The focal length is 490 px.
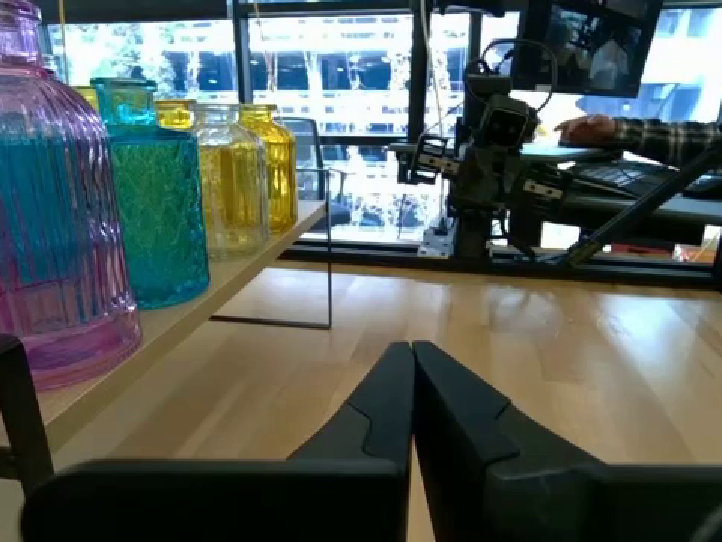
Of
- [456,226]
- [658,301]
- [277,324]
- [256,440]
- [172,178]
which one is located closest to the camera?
[172,178]

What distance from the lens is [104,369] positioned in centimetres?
18.4

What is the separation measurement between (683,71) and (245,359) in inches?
131.16

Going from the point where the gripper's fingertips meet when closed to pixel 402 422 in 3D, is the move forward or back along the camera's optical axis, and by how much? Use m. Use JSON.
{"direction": "back", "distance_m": 0.042}

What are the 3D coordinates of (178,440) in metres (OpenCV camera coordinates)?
(-0.142, 0.131, 0.375)

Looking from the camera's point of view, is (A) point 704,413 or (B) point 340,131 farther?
(B) point 340,131

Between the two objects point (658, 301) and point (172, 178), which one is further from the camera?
point (658, 301)

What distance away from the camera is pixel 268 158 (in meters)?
0.360

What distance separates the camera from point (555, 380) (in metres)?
0.461

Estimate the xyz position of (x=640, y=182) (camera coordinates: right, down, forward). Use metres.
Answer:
(0.499, -0.157, 0.866)

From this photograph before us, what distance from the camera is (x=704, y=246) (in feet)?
3.037

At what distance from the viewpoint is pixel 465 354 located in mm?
508

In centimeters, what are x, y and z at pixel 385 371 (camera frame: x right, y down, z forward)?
(0.4, 1.8, 8.8)

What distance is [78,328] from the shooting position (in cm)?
17.5

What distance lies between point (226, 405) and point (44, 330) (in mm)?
267

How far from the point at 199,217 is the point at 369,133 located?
9.624ft

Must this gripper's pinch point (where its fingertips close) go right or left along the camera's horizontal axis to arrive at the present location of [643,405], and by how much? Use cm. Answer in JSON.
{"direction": "right", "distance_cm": 23.7}

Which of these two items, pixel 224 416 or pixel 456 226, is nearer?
pixel 224 416

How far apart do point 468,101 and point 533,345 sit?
11.98 inches

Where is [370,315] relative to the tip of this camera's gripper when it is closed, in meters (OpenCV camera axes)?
(0.002, 0.034, 0.490)

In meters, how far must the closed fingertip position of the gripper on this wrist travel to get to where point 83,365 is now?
0.132

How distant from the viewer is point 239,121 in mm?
353

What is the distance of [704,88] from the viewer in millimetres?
2830

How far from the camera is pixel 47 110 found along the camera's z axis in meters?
0.159

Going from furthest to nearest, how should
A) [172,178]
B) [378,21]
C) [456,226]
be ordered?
[378,21] > [456,226] > [172,178]

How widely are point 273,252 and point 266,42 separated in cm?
310.3
